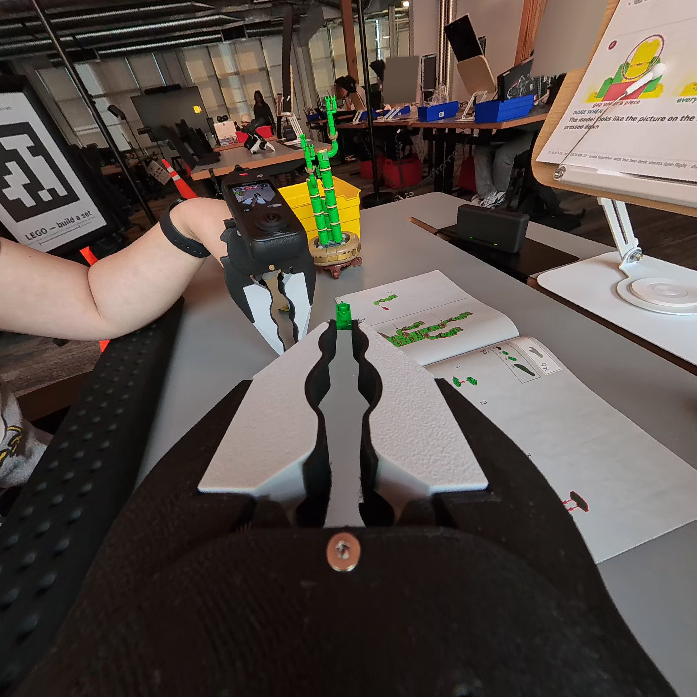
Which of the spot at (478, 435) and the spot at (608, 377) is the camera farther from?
The spot at (608, 377).

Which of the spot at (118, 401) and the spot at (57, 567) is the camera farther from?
The spot at (118, 401).

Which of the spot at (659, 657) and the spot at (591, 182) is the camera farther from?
The spot at (591, 182).

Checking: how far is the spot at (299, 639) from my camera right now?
41 mm.

